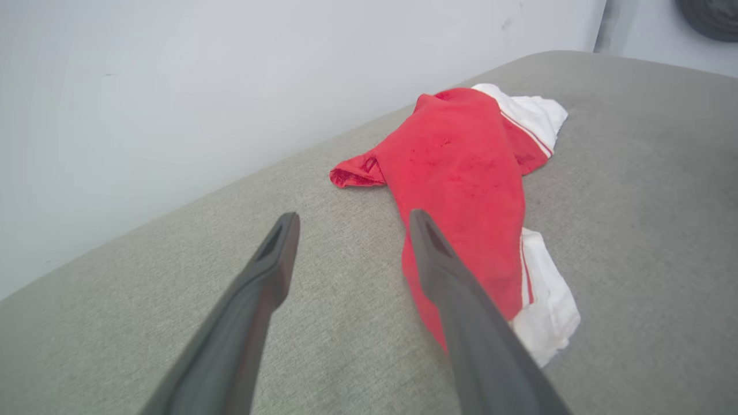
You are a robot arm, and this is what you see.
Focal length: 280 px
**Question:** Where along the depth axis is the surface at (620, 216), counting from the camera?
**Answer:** About 0.221 metres.

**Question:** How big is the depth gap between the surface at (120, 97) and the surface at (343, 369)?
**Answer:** Estimated 0.235 metres.

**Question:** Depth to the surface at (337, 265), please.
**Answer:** I'd estimate 0.232 metres.

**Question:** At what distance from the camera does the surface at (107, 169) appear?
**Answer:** That's 0.442 metres.

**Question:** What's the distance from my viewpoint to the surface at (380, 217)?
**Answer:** Depth: 0.264 metres.

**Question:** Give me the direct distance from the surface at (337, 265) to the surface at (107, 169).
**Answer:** It comes to 0.460 metres.

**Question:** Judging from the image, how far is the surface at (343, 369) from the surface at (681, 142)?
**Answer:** Around 0.391 metres.

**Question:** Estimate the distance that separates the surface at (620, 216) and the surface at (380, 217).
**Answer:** 0.197 metres

